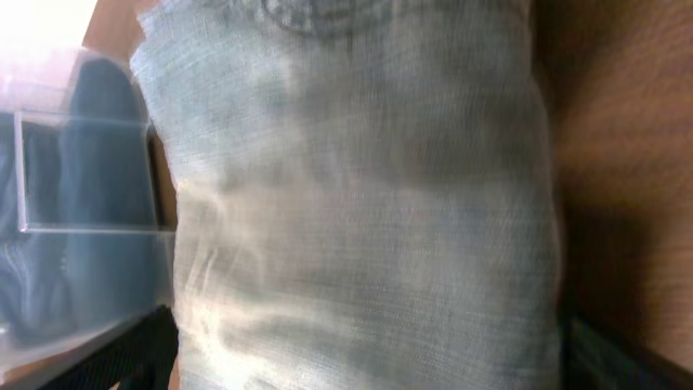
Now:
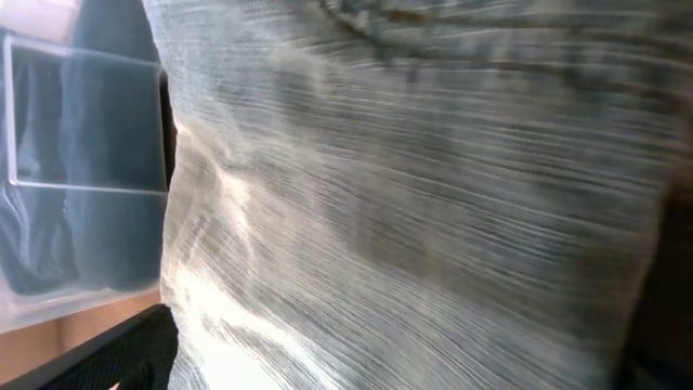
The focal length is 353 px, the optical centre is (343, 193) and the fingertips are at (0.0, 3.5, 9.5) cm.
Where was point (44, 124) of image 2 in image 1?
[45, 188]
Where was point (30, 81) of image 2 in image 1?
[31, 154]
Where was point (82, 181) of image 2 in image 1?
[84, 229]
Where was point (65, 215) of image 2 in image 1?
[63, 271]
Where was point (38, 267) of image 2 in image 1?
[38, 323]
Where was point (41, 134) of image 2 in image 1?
[42, 197]
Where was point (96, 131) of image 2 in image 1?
[93, 186]
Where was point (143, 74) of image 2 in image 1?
[132, 133]
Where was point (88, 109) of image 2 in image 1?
[85, 167]
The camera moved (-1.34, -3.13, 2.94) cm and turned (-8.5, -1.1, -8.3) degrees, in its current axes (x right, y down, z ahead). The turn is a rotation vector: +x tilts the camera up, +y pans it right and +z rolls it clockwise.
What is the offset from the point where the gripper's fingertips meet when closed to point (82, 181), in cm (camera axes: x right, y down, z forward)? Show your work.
Match in image 1: (84, 229)
Lens distortion: small
With the camera's turn undone = (84, 229) rotated by (8.5, 1.1, 8.3) degrees = (95, 140)
Parallax in y = 140 - 181 = -41 px
Pixels from centre = 140 - 193 = -53 px
Depth = (focal length · move down - pixels from centre · move ahead) / parallax = (353 · (-3.13) - (-53) · 2.94) / (-41) = (-1104.89 - (-155.82)) / (-41) = -949.07 / (-41) = 23.1 cm
Right of the camera ≈ -17.3 cm
Down from the camera ≈ -0.8 cm
From the fingertips = (right, down, depth) - fingertips = (-17.3, -0.8, 23.1) - (0.0, 3.5, 9.5) = (-17.3, -4.3, 13.6) cm
Would the fingertips close on that exact spot? no
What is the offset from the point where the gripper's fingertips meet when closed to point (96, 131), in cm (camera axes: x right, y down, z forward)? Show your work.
Match in image 1: (93, 186)
Lens distortion: small
With the camera's turn undone = (93, 186) rotated by (8.5, 1.1, 8.3) degrees = (105, 98)
Parallax in y = 98 - 131 = -33 px
Pixels from centre = 98 - 193 = -95 px
Depth = (focal length · move down - pixels from centre · move ahead) / parallax = (353 · (-3.13) - (-95) · 2.94) / (-33) = (-1104.89 - (-279.3)) / (-33) = -825.59 / (-33) = 25.0 cm
Right of the camera ≈ -17.7 cm
Down from the camera ≈ -4.5 cm
From the fingertips = (right, down, depth) - fingertips = (-17.7, -4.5, 25.0) - (0.0, 3.5, 9.5) = (-17.7, -8.0, 15.5) cm
Would the fingertips close on that exact spot? no
